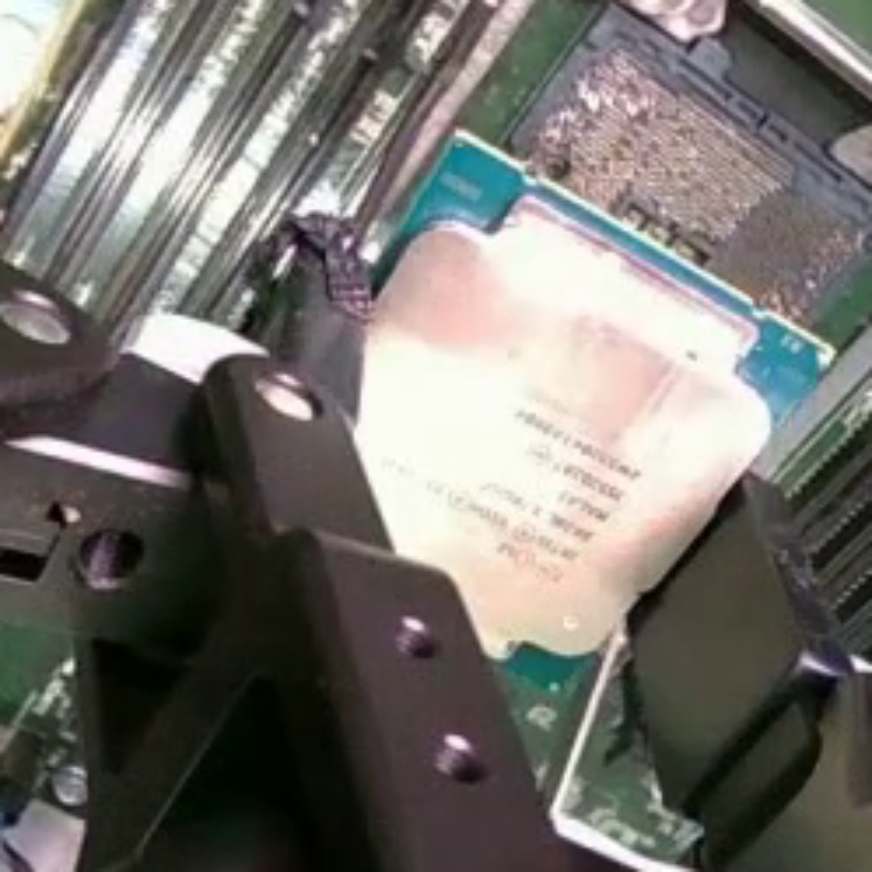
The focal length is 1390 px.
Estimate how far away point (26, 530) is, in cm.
10.1
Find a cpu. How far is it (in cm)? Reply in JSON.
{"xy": [569, 421], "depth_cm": 14.0}
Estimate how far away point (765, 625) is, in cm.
13.2
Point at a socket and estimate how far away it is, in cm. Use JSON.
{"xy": [723, 134], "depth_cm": 18.3}
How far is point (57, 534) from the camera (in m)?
0.102
